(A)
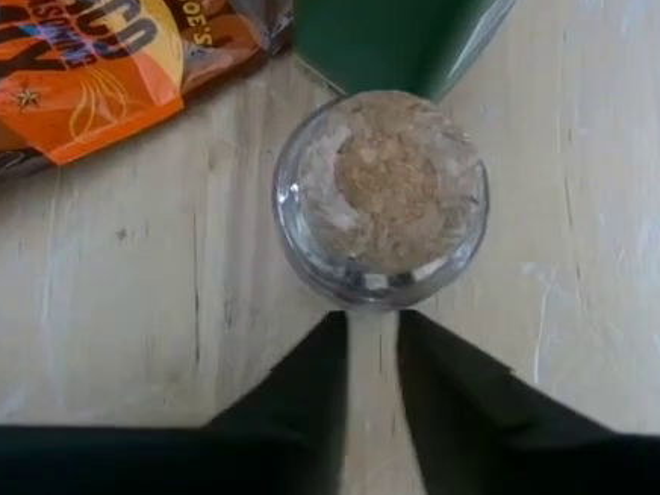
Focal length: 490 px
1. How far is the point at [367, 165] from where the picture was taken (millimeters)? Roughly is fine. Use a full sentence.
From where the picture was taken, the point at [367, 165] is about 82 millimetres away.
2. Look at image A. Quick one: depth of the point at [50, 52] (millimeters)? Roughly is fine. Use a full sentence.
The point at [50, 52] lies at roughly 127 millimetres from the camera.
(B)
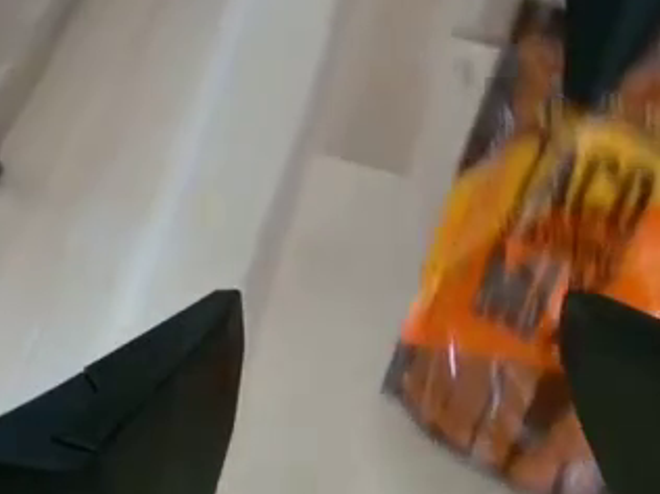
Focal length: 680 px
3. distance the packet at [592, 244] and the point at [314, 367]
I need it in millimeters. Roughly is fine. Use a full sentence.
A string stretched from the packet at [592, 244] to the point at [314, 367] would measure 109 millimetres.
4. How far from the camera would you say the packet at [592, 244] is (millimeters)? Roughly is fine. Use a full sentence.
Judging by eye, the packet at [592, 244] is 172 millimetres from the camera.
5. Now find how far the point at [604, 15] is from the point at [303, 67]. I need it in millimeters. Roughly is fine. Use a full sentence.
The distance separating the point at [303, 67] and the point at [604, 15] is roughly 160 millimetres.
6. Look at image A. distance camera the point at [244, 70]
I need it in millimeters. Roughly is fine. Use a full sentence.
The estimated depth of the point at [244, 70] from the camera is 142 millimetres.
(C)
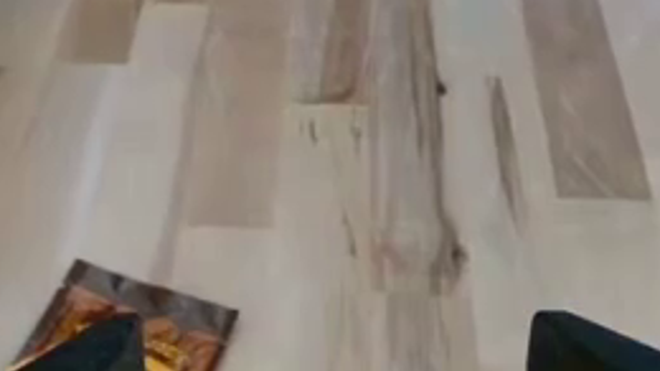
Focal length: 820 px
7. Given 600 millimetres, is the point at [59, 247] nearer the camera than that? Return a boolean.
true
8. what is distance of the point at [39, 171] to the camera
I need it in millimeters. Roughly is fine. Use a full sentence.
The estimated depth of the point at [39, 171] from the camera is 399 millimetres.
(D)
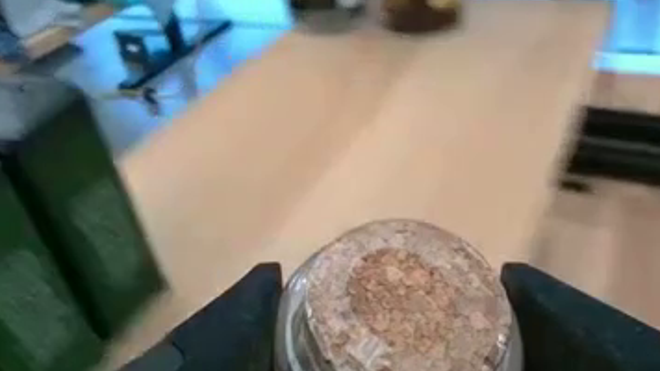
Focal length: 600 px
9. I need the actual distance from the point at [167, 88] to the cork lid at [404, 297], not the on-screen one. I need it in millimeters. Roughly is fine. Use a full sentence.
A string stretched from the point at [167, 88] to the cork lid at [404, 297] would measure 2665 millimetres.
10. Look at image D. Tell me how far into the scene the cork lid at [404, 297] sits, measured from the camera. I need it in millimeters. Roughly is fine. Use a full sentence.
Along the camera's viewing axis, the cork lid at [404, 297] is 86 millimetres out.
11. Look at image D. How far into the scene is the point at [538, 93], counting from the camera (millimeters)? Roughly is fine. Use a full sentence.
The camera sees the point at [538, 93] at a depth of 298 millimetres.
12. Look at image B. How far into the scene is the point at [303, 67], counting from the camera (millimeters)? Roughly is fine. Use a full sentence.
The depth of the point at [303, 67] is 300 millimetres.
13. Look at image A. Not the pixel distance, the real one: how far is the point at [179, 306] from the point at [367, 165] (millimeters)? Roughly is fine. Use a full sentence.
The direct distance between the point at [179, 306] and the point at [367, 165] works out to 75 millimetres.
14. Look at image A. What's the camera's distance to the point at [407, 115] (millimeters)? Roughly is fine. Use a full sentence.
The photo places the point at [407, 115] at a depth of 84 millimetres.
